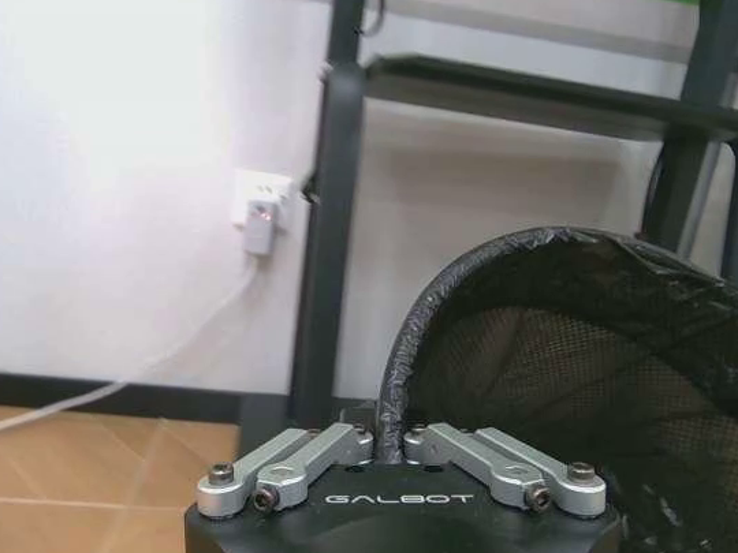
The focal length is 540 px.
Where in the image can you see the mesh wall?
(599, 370)

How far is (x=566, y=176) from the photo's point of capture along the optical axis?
0.896 m

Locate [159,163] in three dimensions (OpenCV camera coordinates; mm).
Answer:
(-320, -173, 816)

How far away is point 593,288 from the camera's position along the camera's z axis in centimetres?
25.2

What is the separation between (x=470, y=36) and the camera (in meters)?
0.827

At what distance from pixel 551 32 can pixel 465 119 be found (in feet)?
0.600

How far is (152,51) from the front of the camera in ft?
2.552

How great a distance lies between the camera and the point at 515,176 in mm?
886

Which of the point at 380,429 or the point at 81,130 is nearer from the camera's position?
the point at 380,429

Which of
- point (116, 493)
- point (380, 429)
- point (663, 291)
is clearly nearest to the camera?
point (380, 429)

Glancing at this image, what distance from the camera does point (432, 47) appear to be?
0.824 meters

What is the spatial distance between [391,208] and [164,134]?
1.199ft

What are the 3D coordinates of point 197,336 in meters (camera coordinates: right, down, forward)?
(-0.286, 0.101, 0.888)

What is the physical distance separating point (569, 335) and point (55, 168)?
0.805 meters

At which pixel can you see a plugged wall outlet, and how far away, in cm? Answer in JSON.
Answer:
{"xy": [258, 213], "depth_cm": 81.9}

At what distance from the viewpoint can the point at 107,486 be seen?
72.2 centimetres

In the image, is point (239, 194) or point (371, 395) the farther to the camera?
point (371, 395)

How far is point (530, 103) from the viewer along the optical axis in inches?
23.75

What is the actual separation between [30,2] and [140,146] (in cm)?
23.4
